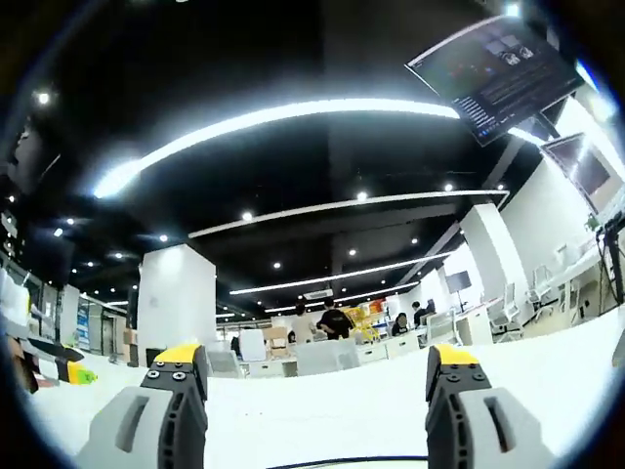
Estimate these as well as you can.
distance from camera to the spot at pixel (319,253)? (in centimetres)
about 464.2 centimetres
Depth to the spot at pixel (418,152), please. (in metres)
about 2.431 metres
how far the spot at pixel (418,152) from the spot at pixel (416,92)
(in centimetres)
about 99.3 centimetres
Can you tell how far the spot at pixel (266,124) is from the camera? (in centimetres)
about 189.7 centimetres
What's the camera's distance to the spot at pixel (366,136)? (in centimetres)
about 218.6 centimetres
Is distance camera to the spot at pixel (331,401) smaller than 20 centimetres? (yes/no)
no
